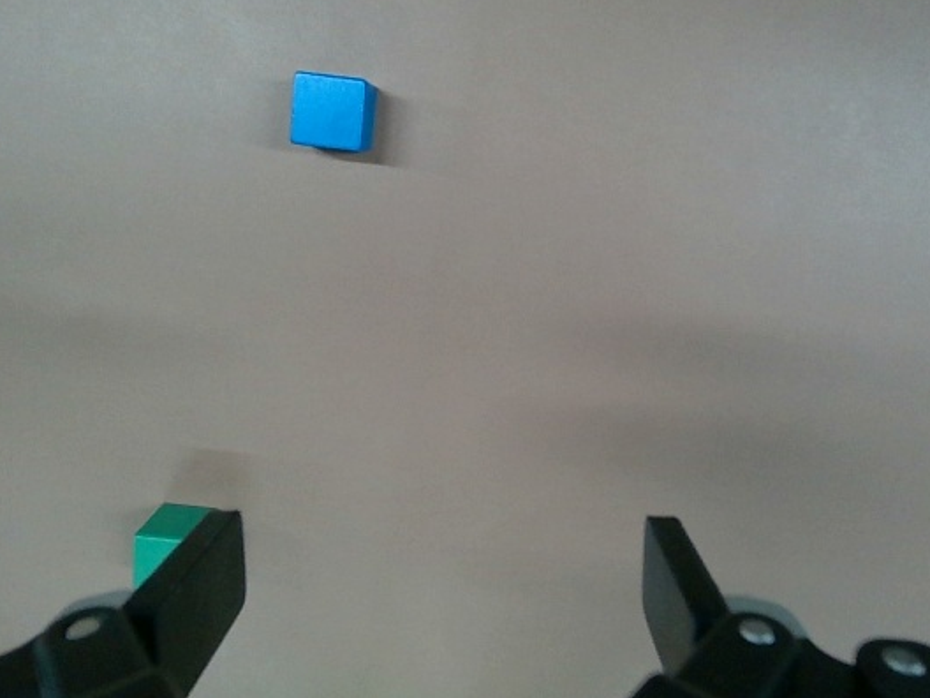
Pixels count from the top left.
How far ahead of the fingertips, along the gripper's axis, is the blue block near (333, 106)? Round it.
About 32 cm
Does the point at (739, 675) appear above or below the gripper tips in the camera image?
Below
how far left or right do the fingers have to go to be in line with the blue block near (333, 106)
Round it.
10 cm left
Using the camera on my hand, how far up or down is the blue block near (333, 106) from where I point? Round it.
15 cm up
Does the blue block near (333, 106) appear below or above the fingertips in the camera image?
Above
